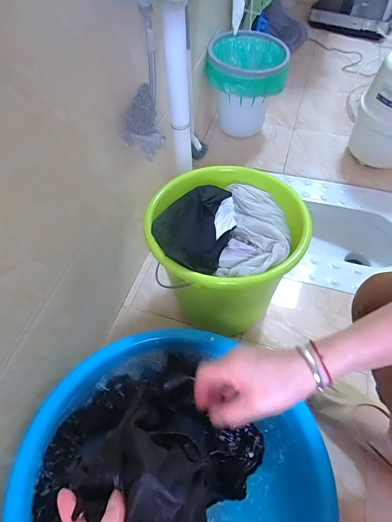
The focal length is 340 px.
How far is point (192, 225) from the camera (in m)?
0.62
